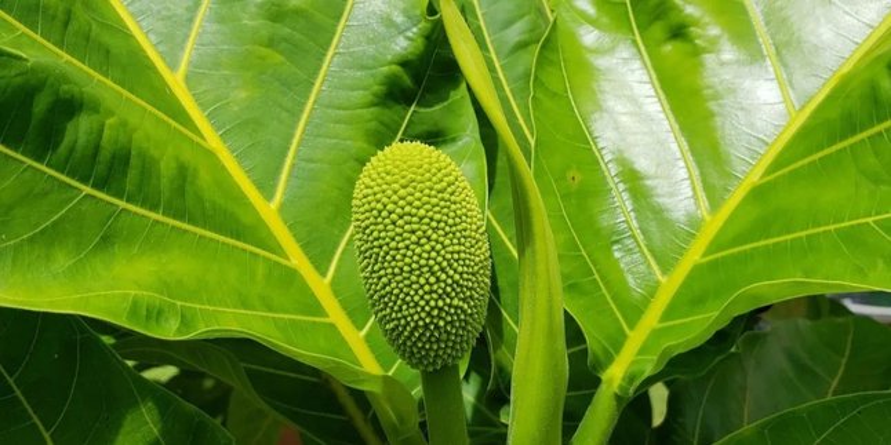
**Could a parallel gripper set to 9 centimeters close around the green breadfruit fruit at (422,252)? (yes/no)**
Yes.

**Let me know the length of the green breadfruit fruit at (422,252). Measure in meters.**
Around 0.090 meters.

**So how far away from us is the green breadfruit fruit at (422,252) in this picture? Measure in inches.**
Around 24.7 inches.

